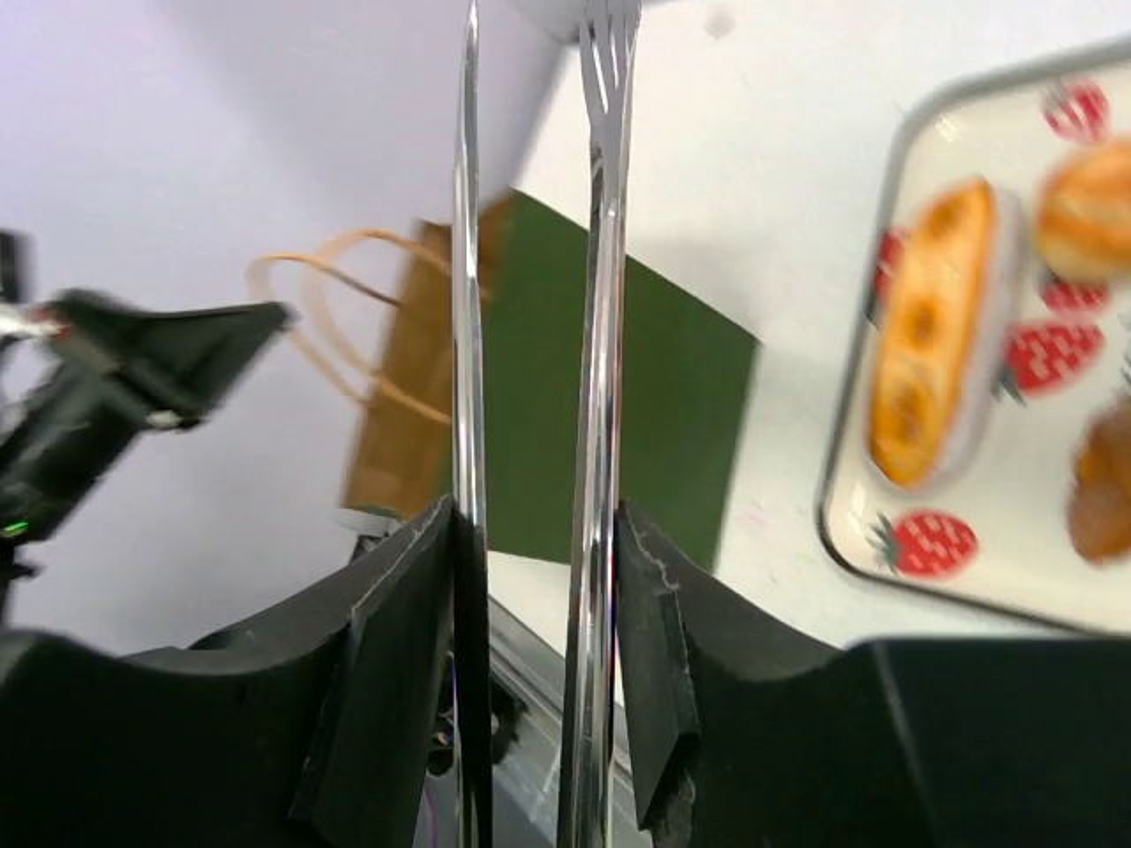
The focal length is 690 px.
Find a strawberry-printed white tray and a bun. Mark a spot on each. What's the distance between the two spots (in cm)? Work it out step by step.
Strawberry-printed white tray: pixel (983, 539), depth ≈ 42.1 cm
Bun: pixel (951, 301), depth ≈ 42.5 cm
Gap in the image plane ≈ 14.8 cm
Depth gap = 42.5 - 42.1 = 0.4 cm
Distance = √(gap in the image plane² + depth gap²) = √(14.8² + 0.4²) = 14.8 cm
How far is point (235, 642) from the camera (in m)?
0.073
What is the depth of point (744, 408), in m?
0.556
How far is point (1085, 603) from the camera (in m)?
0.376
